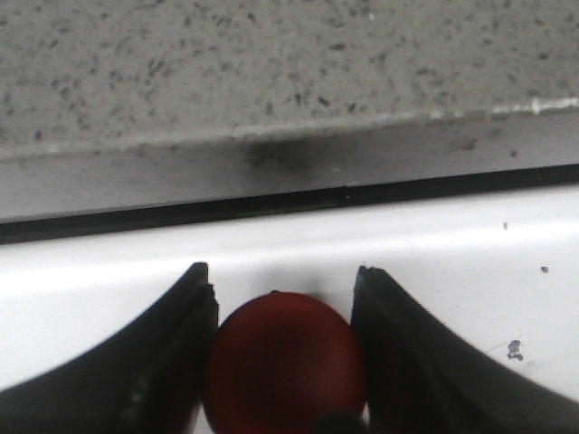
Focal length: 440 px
**Given the surface at (464,414) and the surface at (327,132), return the one closer to the camera.**
the surface at (464,414)

**Depth reading at the surface at (159,84)? Round it.**
10 cm

**depth from camera for the surface at (99,16)
Round it.**
11 cm

